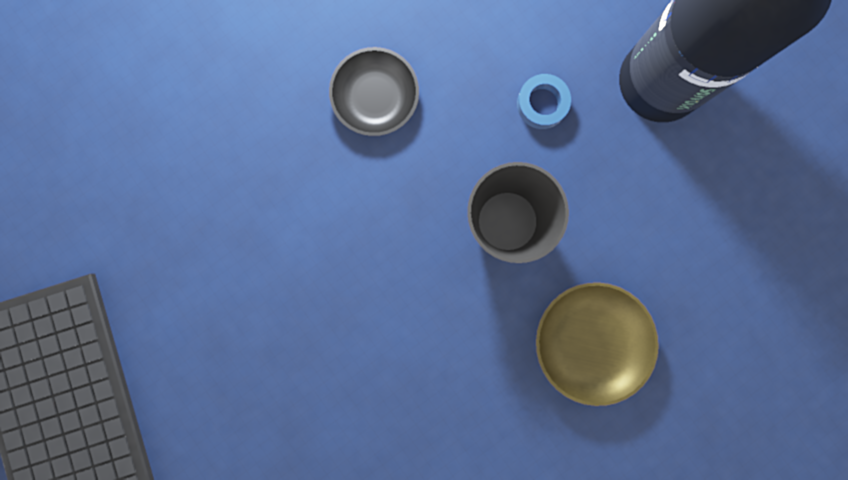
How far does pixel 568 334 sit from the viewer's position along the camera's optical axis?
71.4 centimetres

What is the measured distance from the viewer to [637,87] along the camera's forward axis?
2.263ft

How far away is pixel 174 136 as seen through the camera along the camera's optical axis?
73.3cm

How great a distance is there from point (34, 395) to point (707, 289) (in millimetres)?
664

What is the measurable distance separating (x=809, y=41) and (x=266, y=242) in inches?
23.14

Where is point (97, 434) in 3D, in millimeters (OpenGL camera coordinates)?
(-312, -186, -694)

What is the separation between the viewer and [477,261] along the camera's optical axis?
28.46 inches

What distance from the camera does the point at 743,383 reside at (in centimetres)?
71.4

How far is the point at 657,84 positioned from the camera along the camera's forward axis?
65.0cm

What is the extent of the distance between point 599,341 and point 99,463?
1.631 ft

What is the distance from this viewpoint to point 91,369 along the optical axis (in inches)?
27.49

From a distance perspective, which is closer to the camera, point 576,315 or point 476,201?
point 476,201

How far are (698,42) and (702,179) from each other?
8.44 inches

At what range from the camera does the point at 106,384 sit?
0.697 m

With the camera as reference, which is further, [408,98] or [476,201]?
[408,98]

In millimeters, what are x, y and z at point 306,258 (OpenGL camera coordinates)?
(-117, -18, -723)
